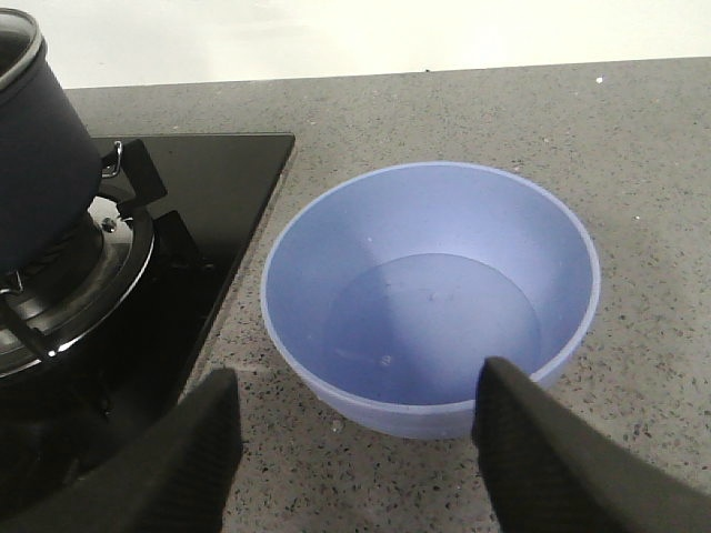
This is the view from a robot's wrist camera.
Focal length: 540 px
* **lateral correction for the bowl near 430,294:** Right
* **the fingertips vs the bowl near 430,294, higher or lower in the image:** Lower
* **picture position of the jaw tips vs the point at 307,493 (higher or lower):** Higher
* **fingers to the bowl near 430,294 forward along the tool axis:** 182 millimeters
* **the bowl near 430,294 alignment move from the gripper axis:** Right by 42 millimeters; down by 59 millimeters
